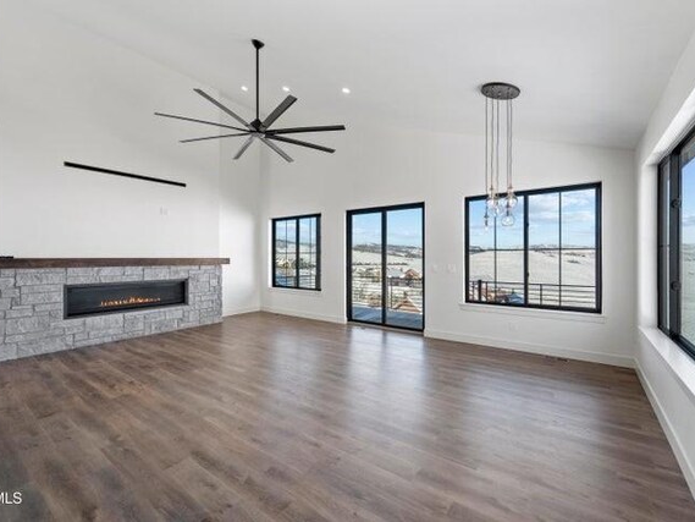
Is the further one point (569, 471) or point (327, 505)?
point (569, 471)

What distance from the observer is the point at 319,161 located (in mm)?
7706

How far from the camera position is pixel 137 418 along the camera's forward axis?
2.97 metres

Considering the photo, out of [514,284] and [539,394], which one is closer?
[539,394]

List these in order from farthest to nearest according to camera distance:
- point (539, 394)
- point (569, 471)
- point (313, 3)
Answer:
point (539, 394) > point (313, 3) > point (569, 471)

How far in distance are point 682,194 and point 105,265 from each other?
7.13 meters

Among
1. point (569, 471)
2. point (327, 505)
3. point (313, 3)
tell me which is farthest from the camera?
point (313, 3)

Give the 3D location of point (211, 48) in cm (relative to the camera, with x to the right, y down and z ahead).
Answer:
(-184, -288, 481)

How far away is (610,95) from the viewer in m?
3.08

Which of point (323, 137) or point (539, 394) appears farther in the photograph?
point (323, 137)

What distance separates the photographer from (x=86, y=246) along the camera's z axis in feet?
17.9

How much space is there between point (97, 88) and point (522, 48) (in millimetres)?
6081

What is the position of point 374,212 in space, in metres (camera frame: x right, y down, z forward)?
(0.51, -0.96, 7.04)

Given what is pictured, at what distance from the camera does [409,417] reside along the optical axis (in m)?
3.09

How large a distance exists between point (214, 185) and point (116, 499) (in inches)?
244

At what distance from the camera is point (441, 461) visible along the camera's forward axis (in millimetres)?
2435

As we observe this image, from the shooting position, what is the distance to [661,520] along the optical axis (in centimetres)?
195

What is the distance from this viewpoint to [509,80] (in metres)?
3.21

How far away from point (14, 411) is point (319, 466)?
288 centimetres

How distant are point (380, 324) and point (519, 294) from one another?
8.41 ft

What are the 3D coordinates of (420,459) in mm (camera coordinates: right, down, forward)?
(493, 1339, 2456)

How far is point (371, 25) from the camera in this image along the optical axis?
2873 millimetres

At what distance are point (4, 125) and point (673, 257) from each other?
7803mm
